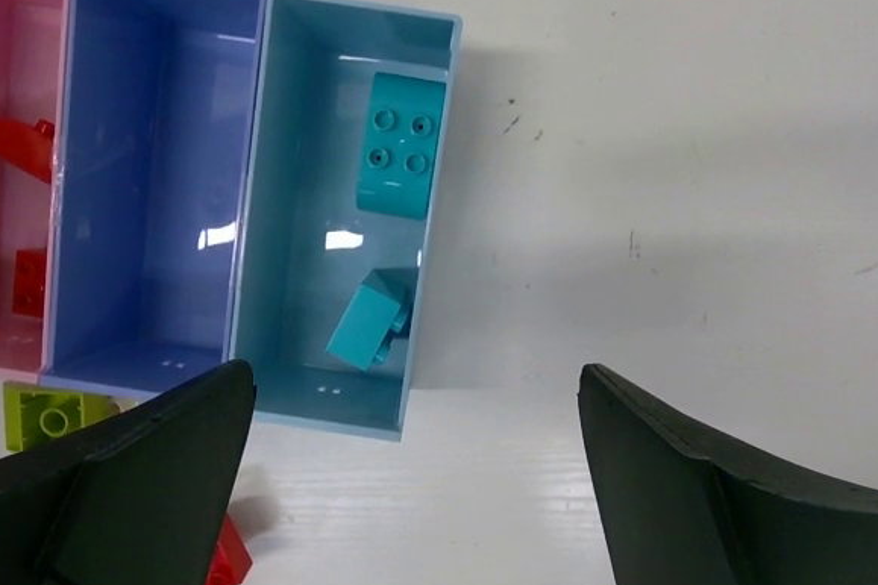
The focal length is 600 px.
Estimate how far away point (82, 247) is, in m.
0.249
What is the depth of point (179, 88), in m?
0.294
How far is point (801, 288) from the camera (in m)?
0.305
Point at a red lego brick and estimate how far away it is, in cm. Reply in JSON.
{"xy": [31, 259], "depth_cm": 28.9}
